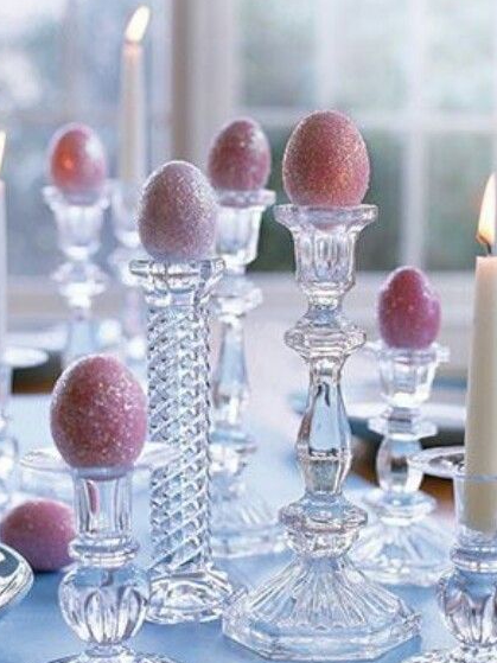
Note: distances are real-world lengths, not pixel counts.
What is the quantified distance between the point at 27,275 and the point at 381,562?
2842mm

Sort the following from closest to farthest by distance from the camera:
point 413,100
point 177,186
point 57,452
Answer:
point 57,452 < point 177,186 < point 413,100

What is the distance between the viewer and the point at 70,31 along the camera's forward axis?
3851 mm

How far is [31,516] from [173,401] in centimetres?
18

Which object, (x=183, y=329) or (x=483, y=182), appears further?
(x=483, y=182)

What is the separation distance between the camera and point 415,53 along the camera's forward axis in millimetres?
4061

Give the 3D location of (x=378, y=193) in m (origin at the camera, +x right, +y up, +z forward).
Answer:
(0.31, 0.33, 4.08)

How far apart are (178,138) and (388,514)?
8.77 feet

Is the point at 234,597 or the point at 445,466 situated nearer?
the point at 445,466

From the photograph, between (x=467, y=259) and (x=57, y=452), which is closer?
(x=57, y=452)

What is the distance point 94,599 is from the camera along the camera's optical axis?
91 cm

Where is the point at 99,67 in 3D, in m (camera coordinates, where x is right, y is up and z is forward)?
(-0.34, 0.60, 3.89)

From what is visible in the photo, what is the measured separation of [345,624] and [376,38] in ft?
10.4

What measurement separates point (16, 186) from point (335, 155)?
298 centimetres

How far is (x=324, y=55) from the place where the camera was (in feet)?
13.2

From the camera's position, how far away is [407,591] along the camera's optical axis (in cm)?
117

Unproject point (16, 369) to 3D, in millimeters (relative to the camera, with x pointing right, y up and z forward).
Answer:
(-285, -47, 2102)

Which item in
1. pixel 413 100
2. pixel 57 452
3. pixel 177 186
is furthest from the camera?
pixel 413 100

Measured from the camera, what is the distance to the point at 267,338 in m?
2.45

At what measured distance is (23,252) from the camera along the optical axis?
396cm

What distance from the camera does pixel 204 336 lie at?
111cm

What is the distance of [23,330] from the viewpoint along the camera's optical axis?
228 cm

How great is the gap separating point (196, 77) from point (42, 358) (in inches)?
81.7
